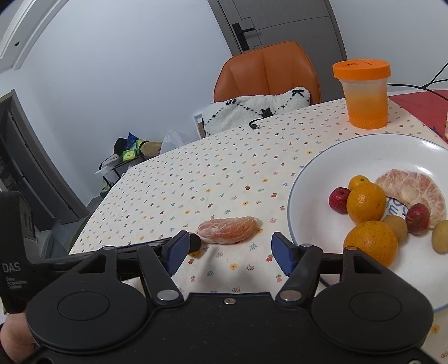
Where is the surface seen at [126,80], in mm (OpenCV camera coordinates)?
(-914, -926, 1517)

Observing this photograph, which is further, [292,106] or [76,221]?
[76,221]

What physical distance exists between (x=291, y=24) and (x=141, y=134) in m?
1.64

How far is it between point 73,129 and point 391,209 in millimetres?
2617

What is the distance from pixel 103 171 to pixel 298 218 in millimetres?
2132

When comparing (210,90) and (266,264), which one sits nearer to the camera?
(266,264)

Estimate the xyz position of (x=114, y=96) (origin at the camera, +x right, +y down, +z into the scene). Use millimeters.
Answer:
(-1075, -821, 1607)

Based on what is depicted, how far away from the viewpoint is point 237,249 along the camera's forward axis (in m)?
0.21

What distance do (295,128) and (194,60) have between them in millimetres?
1422

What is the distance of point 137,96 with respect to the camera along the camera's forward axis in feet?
5.29

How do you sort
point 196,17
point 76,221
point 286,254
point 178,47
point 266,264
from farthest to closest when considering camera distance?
1. point 76,221
2. point 178,47
3. point 196,17
4. point 266,264
5. point 286,254

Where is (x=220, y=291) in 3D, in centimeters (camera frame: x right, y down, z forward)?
(-0.9, 10.2, 18.1)

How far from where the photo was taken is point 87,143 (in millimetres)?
1925

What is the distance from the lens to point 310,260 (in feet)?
0.26

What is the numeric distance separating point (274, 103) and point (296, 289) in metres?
0.79

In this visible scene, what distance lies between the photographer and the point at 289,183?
0.26 m

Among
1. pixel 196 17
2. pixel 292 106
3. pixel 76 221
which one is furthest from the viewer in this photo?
pixel 76 221

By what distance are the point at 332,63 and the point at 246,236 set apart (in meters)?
1.71

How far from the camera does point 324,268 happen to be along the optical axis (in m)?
0.08

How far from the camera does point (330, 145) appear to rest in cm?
29.0

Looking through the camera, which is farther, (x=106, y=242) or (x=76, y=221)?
(x=76, y=221)

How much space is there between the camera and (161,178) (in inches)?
16.72

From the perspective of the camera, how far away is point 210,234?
21.6cm
